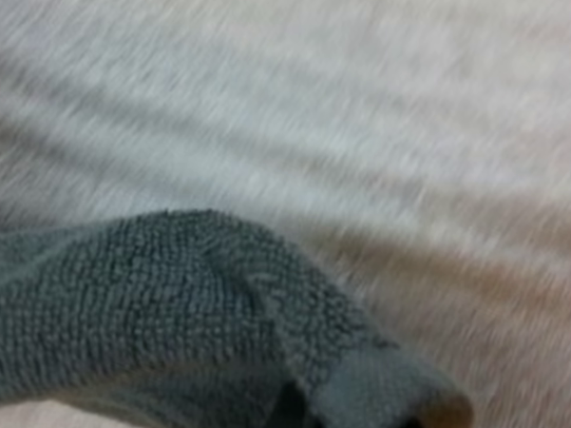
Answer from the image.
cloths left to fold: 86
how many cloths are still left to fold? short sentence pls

There are 86 cloths left to fold.

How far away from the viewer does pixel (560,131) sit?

287 mm

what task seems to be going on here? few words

Probably handling or folding cloth

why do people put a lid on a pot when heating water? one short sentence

A lid keeps the heat in so the water boils faster.

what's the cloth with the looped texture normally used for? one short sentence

It looks like a terry towel, which is normally used for drying or wiping things.

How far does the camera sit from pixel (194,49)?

314 mm

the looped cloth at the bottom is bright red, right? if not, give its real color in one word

Grey

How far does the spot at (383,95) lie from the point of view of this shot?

299 mm

